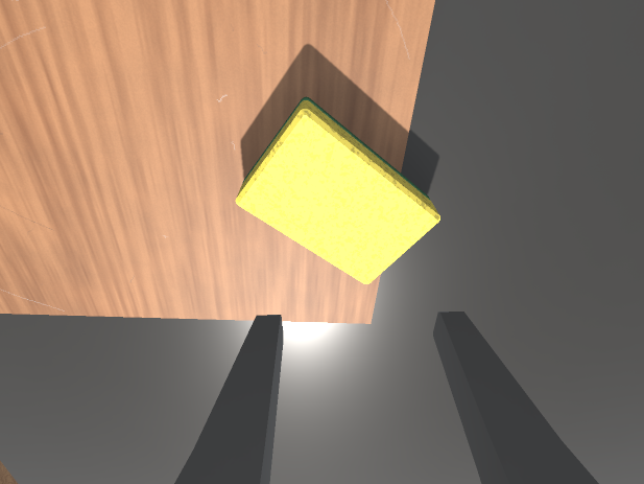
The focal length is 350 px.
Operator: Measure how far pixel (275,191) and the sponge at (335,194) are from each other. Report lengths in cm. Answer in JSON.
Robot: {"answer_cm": 2.8}
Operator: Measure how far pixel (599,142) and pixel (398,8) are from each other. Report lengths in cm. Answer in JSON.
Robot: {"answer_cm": 12.5}
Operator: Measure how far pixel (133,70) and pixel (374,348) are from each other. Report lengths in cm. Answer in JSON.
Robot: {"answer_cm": 22.8}
